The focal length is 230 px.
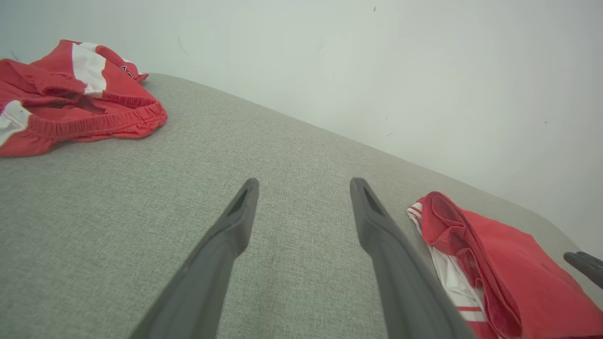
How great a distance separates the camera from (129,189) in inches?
7.66

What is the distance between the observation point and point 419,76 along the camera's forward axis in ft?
1.826

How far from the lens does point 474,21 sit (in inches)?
19.22

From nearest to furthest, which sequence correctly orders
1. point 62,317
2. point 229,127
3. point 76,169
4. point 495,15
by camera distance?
point 62,317, point 76,169, point 229,127, point 495,15

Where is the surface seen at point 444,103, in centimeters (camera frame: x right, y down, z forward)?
(37.1, -20.0, 58.8)

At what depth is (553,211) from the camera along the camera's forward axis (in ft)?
2.467

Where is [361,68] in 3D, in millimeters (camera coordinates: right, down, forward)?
(143, -275, 553)

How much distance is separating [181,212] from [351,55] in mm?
524

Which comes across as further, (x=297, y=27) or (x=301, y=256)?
(x=297, y=27)

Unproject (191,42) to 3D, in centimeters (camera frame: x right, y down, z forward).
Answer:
(-26.9, -33.1, 53.5)

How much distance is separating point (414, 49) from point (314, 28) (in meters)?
0.238

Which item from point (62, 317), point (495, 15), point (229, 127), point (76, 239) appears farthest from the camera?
point (495, 15)

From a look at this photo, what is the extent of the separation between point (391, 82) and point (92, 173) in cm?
60.4

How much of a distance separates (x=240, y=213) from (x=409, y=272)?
0.061 meters

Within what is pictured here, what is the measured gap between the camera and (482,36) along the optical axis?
50.2cm

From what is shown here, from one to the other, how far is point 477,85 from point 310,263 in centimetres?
64.5

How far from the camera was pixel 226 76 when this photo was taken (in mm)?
573

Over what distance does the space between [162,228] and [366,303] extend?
7.06 inches

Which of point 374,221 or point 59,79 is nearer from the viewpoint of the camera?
point 374,221

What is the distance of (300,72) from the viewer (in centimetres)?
56.4

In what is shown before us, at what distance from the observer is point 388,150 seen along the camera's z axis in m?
0.666

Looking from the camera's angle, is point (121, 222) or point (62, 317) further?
point (121, 222)

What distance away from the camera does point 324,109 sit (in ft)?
2.002
